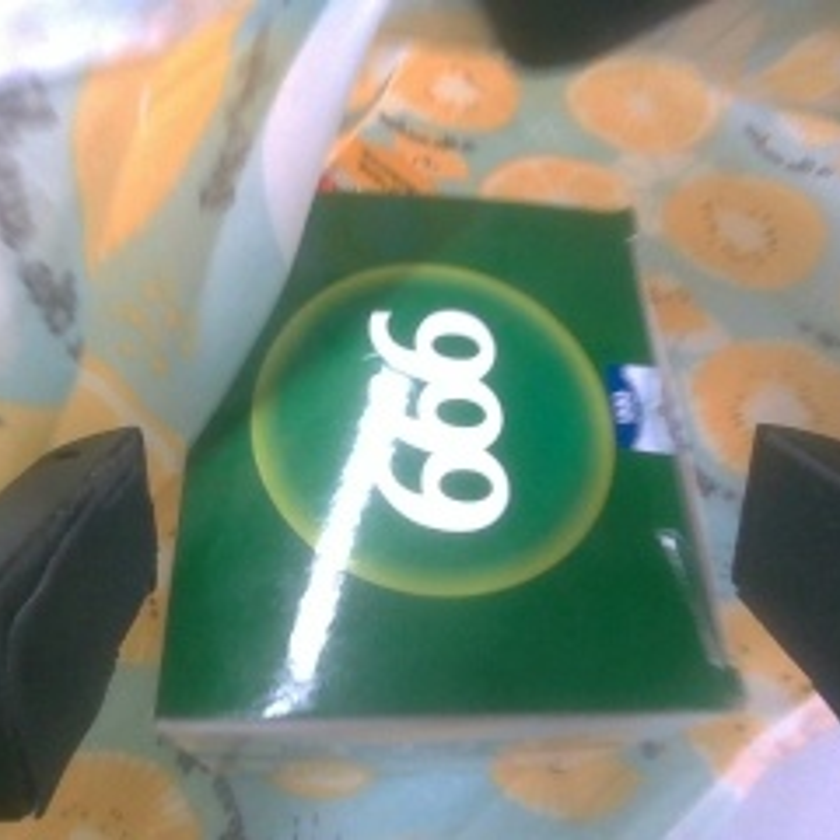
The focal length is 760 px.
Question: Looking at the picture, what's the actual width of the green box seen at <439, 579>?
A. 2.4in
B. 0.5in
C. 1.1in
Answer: A

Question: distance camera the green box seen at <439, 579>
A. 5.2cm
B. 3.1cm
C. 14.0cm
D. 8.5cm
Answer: D

